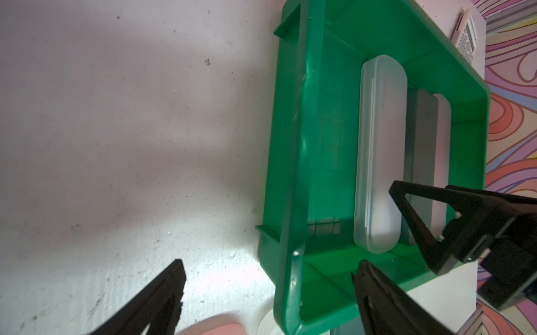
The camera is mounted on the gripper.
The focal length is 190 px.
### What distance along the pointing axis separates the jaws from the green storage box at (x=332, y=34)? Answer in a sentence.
Depth-wise, along the approach, the green storage box lies in front of the fingers by 17.0cm.

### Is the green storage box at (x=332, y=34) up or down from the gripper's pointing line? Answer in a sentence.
For pointing at the green storage box at (x=332, y=34), the required vertical shift in gripper coordinates is up.

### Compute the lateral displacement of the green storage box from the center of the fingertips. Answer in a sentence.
Measured sideways from the fingers, the position of the green storage box is 6.6cm to the right.

